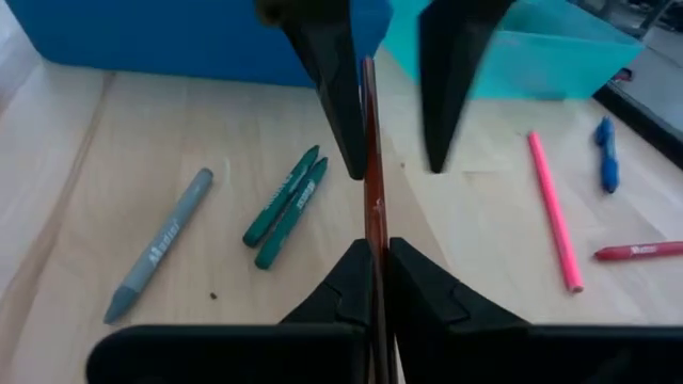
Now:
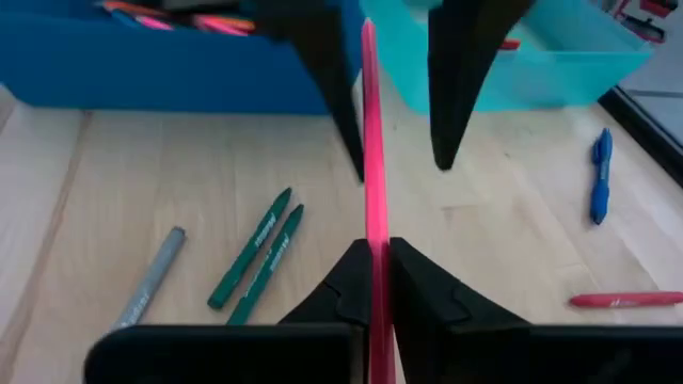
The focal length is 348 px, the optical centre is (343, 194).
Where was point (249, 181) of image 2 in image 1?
[273, 139]
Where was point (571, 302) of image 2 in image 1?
[595, 256]
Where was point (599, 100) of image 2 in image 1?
[594, 95]
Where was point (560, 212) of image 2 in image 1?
[573, 183]
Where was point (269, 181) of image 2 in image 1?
[293, 140]
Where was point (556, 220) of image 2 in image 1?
[570, 188]
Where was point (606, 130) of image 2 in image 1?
[606, 118]
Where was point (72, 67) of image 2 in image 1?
[103, 23]
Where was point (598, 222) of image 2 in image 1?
[611, 191]
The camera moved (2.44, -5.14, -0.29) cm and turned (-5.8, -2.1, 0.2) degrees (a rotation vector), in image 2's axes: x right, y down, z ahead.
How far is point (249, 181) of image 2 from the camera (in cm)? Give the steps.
Same point in image 1: (273, 139)
Lens distortion: small
Corrected for the turn = (273, 139) rotated by (5.8, 2.1, -0.2) degrees = (285, 103)
Disparity in y = 103 - 181 = -78 px
Pixels from centre = 103 - 194 = -91 px
Depth = (focal length * move down - pixels from centre * move ahead) / disparity = (348 * (-5.14) - (-91) * (-0.29)) / (-78) = (-1788.72 - 26.39) / (-78) = -1815.11 / (-78) = 23.3 cm
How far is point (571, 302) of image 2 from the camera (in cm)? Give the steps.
Same point in image 1: (595, 256)
Lens distortion: small
Corrected for the turn = (595, 256) rotated by (5.8, 2.1, -0.2) degrees = (612, 220)
Disparity in y = 220 - 302 = -82 px
Pixels from centre = 220 - 194 = 26 px
Depth = (focal length * move down - pixels from centre * move ahead) / disparity = (348 * (-5.14) - 26 * (-0.29)) / (-82) = (-1788.72 - (-7.54)) / (-82) = -1781.18 / (-82) = 21.7 cm
